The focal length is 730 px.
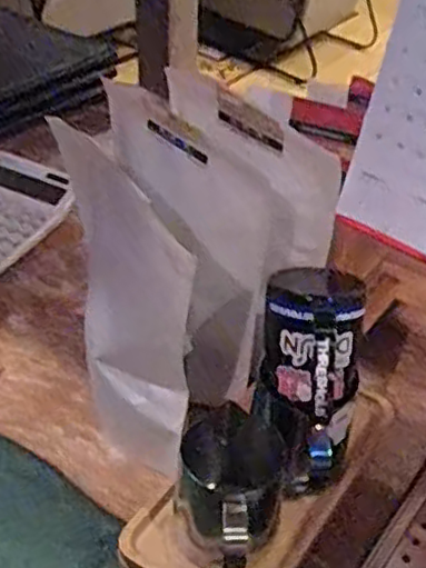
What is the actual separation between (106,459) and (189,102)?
328 millimetres

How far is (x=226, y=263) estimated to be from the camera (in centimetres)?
60.9

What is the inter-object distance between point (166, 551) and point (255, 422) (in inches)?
5.04

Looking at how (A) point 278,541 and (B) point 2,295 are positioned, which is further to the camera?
(B) point 2,295

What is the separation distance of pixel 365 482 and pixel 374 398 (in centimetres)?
9.5

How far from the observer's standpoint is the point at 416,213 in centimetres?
57.1

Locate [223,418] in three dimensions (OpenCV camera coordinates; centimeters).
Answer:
(0.7, 10.4, 55.7)

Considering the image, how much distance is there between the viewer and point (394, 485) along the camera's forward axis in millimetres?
648

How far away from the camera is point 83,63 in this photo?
1.119 meters

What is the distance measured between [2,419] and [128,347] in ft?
0.683

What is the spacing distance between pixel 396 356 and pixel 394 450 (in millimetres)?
130

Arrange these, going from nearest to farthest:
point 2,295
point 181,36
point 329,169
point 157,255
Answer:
point 157,255, point 329,169, point 2,295, point 181,36

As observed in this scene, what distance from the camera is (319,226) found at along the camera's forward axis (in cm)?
65.7

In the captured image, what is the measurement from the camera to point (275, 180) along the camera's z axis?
0.616 m

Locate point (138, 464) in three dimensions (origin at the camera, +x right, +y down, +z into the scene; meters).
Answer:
(-0.069, 0.166, 0.666)

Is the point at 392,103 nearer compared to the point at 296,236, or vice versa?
the point at 392,103

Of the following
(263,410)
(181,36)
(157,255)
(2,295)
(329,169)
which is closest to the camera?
(157,255)

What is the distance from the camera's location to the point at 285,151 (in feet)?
1.993

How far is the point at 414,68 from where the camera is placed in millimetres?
527

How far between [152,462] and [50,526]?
0.104 meters

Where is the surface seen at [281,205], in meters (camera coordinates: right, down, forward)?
(0.055, -0.061, 0.586)

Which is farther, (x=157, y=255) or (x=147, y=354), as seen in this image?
(x=147, y=354)

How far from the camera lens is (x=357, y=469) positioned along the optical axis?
0.631 meters
